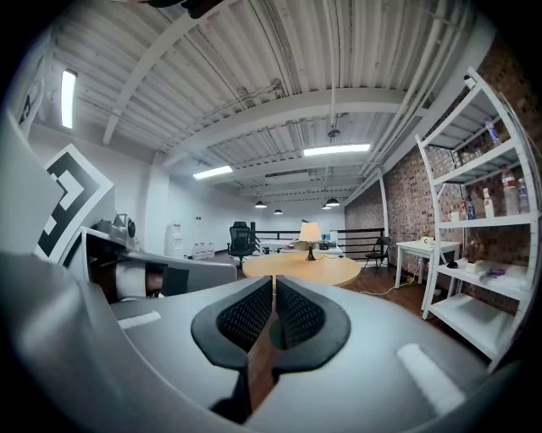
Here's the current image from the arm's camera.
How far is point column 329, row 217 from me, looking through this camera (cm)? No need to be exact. ~506 cm
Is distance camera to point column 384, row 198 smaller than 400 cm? yes
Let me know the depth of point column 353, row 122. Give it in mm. ~1878 mm
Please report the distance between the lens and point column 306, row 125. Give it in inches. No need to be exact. ~85 in
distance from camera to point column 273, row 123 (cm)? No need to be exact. ~172 cm
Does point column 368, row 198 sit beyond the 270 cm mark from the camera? yes
